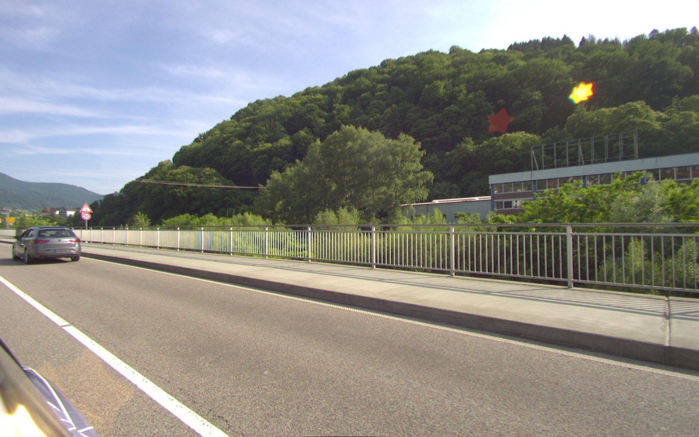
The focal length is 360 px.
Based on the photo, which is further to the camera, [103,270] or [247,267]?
[103,270]

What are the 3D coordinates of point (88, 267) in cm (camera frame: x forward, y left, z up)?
(1326, 933, -180)

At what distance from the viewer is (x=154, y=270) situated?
12.4m

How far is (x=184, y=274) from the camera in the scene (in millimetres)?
10863

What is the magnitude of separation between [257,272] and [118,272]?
18.2 feet

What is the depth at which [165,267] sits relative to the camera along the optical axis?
11852 millimetres

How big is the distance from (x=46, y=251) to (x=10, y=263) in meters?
3.74

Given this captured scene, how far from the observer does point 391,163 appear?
7856cm

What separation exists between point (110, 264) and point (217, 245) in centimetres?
410

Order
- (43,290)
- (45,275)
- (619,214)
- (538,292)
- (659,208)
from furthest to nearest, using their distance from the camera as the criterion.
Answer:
(538,292)
(619,214)
(659,208)
(45,275)
(43,290)

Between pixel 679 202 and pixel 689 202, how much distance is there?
3.06ft

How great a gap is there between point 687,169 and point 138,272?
6230 centimetres

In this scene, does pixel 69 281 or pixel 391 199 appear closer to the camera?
pixel 69 281

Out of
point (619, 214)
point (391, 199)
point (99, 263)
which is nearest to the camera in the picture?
point (99, 263)

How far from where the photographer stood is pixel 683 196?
2460 centimetres

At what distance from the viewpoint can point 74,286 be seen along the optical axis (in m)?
9.03

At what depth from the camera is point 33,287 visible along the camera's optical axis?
892cm

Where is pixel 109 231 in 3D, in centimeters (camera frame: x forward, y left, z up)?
(2453, 1583, -96)

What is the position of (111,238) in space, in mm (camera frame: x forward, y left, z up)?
(24342, 15592, -1395)

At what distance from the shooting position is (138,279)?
33.1 ft

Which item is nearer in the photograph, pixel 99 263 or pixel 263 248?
pixel 263 248

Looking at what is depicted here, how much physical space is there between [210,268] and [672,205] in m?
31.1

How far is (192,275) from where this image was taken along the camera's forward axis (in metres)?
10.6
